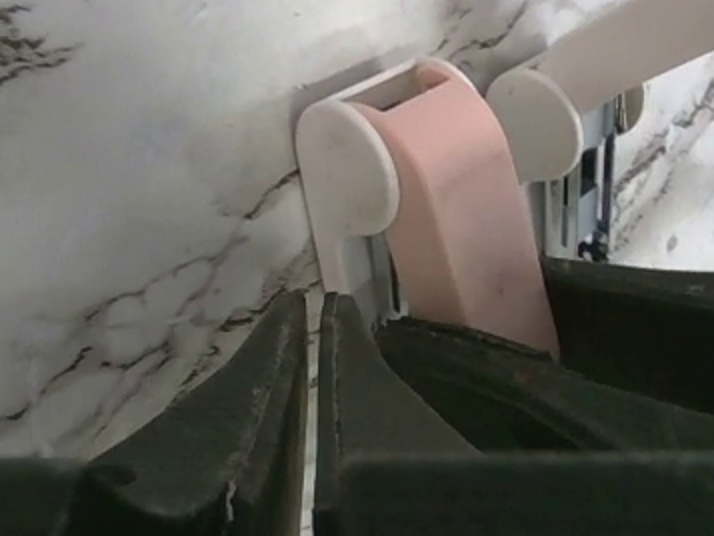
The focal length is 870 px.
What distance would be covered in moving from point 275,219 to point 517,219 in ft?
0.150

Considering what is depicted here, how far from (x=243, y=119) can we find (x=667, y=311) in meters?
0.081

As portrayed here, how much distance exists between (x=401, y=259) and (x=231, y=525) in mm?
101

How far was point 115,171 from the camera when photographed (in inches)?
5.56

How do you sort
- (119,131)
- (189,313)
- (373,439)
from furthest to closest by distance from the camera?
(189,313)
(119,131)
(373,439)

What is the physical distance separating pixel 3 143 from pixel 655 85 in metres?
0.183

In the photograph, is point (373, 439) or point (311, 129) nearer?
point (373, 439)

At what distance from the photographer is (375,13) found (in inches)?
6.58

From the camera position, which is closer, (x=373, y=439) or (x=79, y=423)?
(x=373, y=439)

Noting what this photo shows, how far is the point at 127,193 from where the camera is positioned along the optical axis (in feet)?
0.472

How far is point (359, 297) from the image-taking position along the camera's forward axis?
16.8 centimetres

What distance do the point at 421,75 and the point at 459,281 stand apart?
0.042 m

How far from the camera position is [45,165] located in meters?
0.133

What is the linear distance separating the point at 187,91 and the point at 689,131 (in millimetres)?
177

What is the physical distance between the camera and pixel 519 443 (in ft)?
0.431

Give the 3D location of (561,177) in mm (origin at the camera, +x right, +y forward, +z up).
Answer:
(45, 189, 20)

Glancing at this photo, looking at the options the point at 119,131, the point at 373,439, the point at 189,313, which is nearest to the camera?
the point at 373,439

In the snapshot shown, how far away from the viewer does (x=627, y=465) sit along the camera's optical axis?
0.034 m

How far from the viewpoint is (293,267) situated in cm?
17.3

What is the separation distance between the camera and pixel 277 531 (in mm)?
85

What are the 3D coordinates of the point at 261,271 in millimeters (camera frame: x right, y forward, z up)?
(-18, 168, 0)

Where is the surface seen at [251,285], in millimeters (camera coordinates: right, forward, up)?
(-20, 168, -3)
